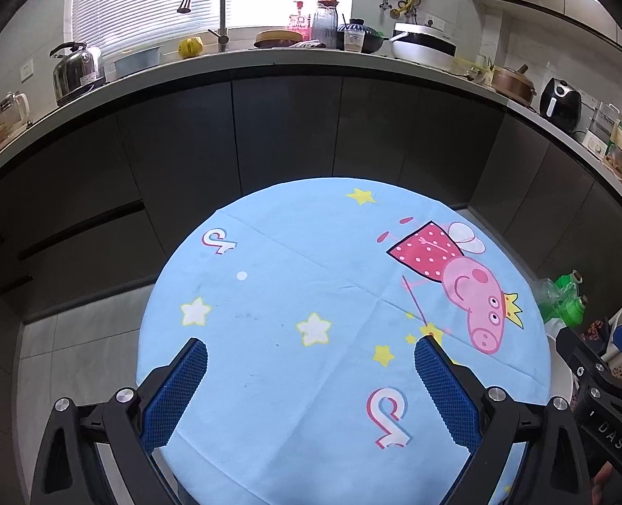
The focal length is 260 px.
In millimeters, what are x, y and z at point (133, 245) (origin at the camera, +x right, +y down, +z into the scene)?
(-653, -38, 804)

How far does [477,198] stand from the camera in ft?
4.564

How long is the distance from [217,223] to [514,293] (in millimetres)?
474

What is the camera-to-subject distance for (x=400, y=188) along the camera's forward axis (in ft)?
1.573

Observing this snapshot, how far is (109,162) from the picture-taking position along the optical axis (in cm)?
57.4

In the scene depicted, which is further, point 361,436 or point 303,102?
point 303,102

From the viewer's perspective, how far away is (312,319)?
28.0 centimetres

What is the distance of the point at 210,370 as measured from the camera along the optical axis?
229 mm

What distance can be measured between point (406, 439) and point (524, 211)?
4.802 feet

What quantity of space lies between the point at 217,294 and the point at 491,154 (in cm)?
159.9

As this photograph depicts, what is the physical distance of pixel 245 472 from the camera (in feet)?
0.526

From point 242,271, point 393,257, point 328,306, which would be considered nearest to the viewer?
point 328,306

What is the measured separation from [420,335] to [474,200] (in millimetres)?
1531

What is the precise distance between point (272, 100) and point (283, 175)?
27.8 centimetres

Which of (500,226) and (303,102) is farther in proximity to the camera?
(500,226)

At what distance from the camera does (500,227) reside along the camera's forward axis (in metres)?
1.271

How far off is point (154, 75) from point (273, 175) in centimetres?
52.1

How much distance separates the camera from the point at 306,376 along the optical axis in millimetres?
234

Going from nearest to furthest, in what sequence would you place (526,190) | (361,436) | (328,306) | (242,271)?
(361,436) → (328,306) → (242,271) → (526,190)

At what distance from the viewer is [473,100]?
0.887m

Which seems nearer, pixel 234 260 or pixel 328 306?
pixel 328 306

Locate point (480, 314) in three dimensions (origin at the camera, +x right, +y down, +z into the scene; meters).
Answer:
(0.227, 0.079, 0.287)

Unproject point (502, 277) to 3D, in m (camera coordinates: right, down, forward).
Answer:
(0.305, 0.034, 0.333)
